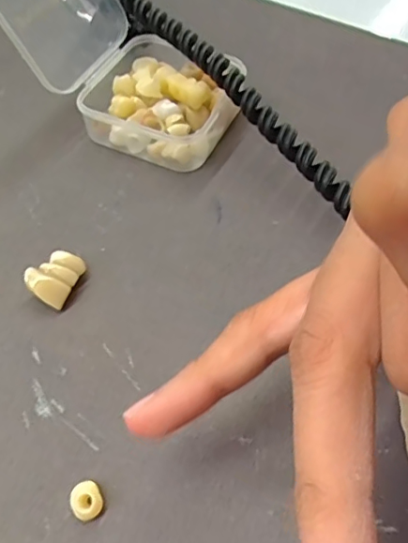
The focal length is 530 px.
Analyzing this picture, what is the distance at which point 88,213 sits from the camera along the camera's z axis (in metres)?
0.20

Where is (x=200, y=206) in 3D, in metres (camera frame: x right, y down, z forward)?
(-0.001, -0.024, 0.196)

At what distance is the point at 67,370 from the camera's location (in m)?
0.16

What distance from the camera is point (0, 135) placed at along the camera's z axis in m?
0.22

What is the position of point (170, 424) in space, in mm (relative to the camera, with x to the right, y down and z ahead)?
(-8, 35, 124)

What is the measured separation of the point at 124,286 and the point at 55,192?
0.167 feet

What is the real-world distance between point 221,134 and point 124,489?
136 mm

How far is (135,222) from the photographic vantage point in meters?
0.19

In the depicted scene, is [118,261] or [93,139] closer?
[118,261]

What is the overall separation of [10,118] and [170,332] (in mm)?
124

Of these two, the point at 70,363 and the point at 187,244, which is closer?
the point at 70,363

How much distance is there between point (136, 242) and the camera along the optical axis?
0.617 ft

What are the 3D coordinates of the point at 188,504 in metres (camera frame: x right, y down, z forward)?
(-0.004, 0.059, 0.138)

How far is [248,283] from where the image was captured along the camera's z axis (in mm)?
177

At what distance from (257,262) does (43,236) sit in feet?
0.25

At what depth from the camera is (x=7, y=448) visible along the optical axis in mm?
148

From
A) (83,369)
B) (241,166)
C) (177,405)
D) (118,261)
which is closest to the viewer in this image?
(177,405)

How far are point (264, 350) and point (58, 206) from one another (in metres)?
0.11

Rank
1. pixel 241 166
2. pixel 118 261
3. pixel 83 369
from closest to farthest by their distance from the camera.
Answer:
pixel 83 369 < pixel 118 261 < pixel 241 166

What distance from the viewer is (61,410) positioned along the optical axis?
0.15 meters

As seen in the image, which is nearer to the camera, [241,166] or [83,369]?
[83,369]

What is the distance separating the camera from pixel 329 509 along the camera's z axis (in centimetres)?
8.8
